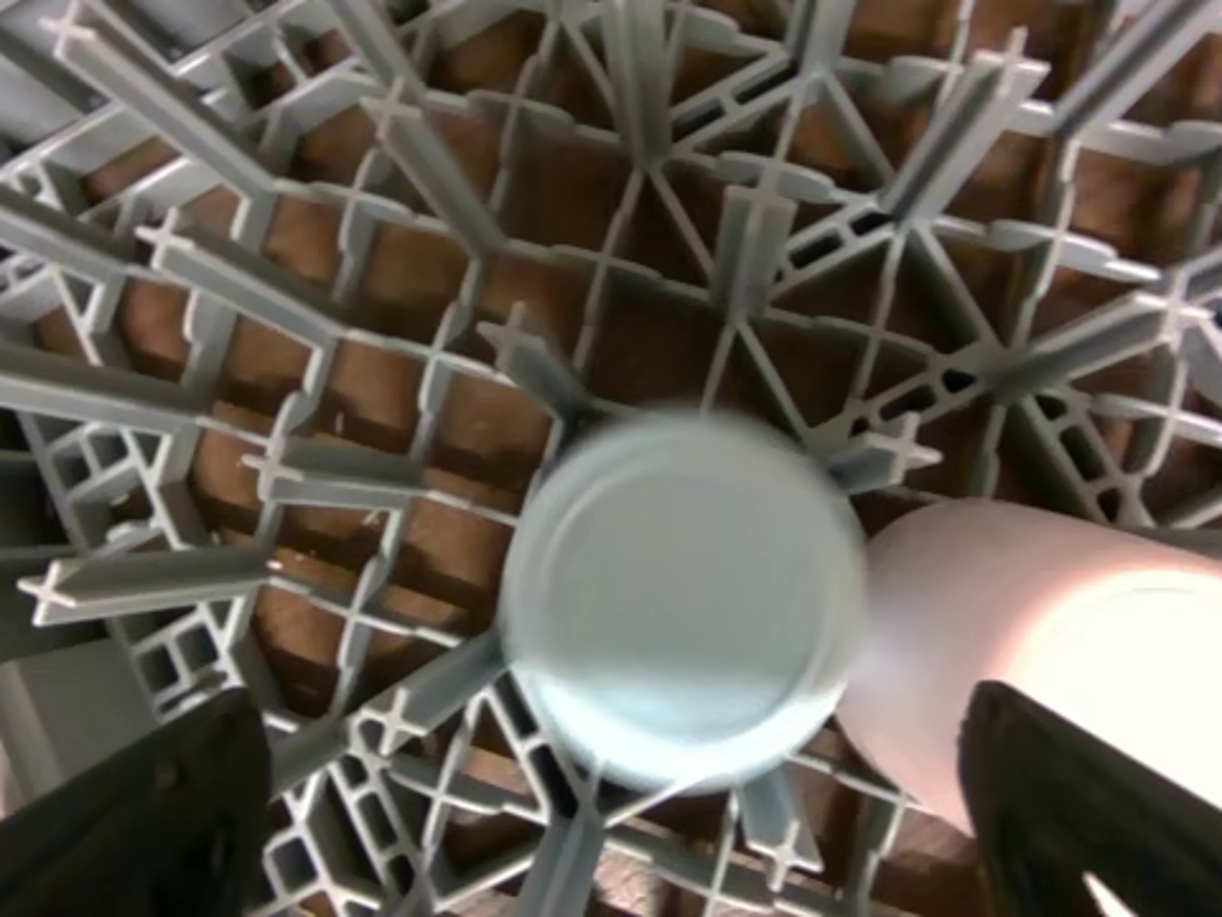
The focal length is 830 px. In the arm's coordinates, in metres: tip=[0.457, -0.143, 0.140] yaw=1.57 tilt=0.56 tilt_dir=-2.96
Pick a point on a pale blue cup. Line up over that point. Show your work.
Pale blue cup: at (681, 599)
Where the gripper would land: (622, 701)
Gap right in the image ≈ 0.010 m
Gap up in the image ≈ 0.017 m
Image right, in the arm's axes = (cos(yaw), sin(yaw)) = (cos(1.57), sin(1.57)) = (0.001, 1.000)
Image up, in the arm's axes = (-sin(yaw), cos(yaw)) = (-1.000, 0.001)
Move = gap right * image right + gap up * image up = 0.010 * (0.001, 1.000) + 0.017 * (-1.000, 0.001) = (-0.017, 0.010) m
Target = tip + move = (0.457, -0.143) + (-0.017, 0.010) = (0.440, -0.133) m
Length of the move = sqrt((-0.017)^2 + 0.010^2) = 0.01972 m
Lined up to begin with (within 0.02 m)? 0.01972 < 0.02, so yes
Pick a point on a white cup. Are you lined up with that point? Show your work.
White cup: at (1113, 689)
Where the gripper would land: (622, 701)
Gap right in the image ≈ 0.073 m
Gap up in the image ≈ 0.004 m
Image right, in the arm's axes = (cos(yaw), sin(yaw)) = (cos(1.57), sin(1.57)) = (0.001, 1.000)
Image up, in the arm's axes = (-sin(yaw), cos(yaw)) = (-1.000, 0.001)
Move = gap right * image right + gap up * image up = 0.073 * (0.001, 1.000) + 0.004 * (-1.000, 0.001) = (-0.004, 0.073) m
Target = tip + move = (0.457, -0.143) + (-0.004, 0.073) = (0.453, -0.070) m
Length of the move = sqrt((-0.004)^2 + 0.073^2) = 0.073 m
Lined up (within 0.02 m)? 0.073 >= 0.02, so no
